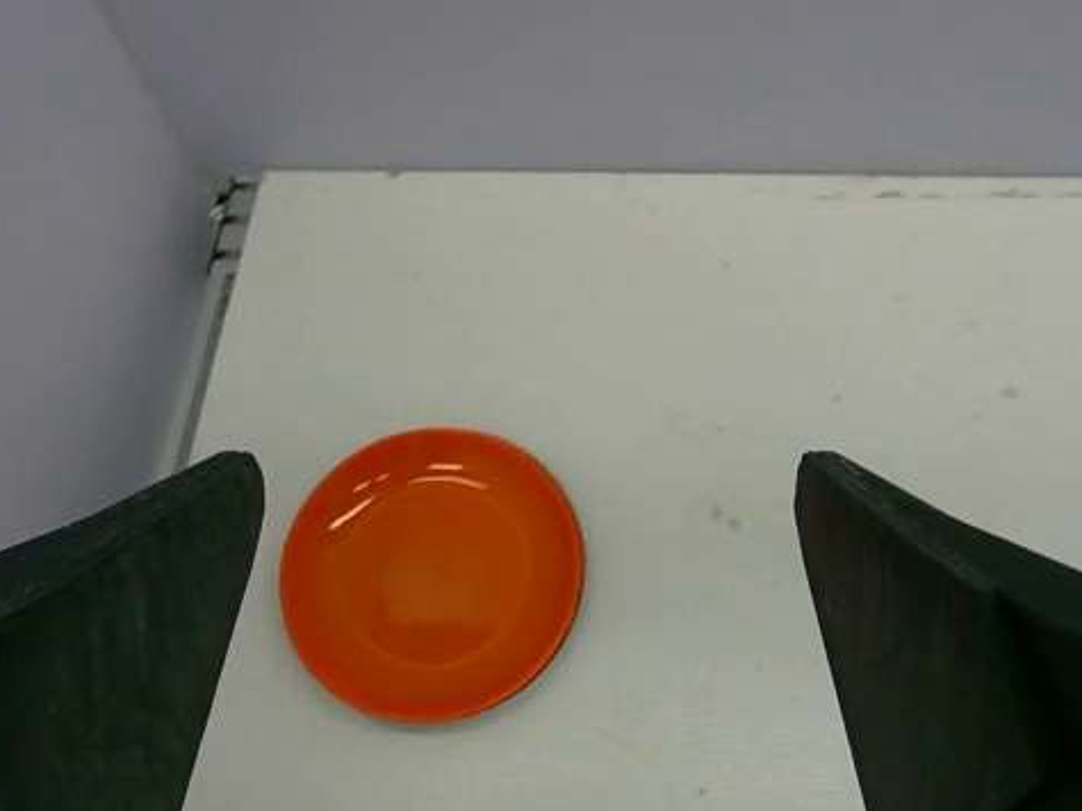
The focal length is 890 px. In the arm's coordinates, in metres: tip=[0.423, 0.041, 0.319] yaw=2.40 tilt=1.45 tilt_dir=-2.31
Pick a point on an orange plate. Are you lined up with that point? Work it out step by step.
Orange plate: at (433, 554)
Going straight down, the gripper lands at: (570, 765)
Gap right in the image ≈ -0.069 m
Gap up in the image ≈ 0.101 m
Image right, in the arm's axes = (cos(yaw), sin(yaw)) = (cos(2.40), sin(2.40)) = (-0.737, 0.675)
Image up, in the arm's axes = (-sin(yaw), cos(yaw)) = (-0.675, -0.737)
Move = gap right × image right + gap up × image up = -0.069 × (-0.737, 0.675) + 0.101 × (-0.675, -0.737) = (-0.017, -0.121) m
New position = tip + move = (0.423, 0.041) + (-0.017, -0.121) = (0.406, -0.080) m
Length of the move = √((-0.017)² + (-0.121)²) = 0.122 m
Lined up (within 0.02 m)? 0.122 ≥ 0.02, so no
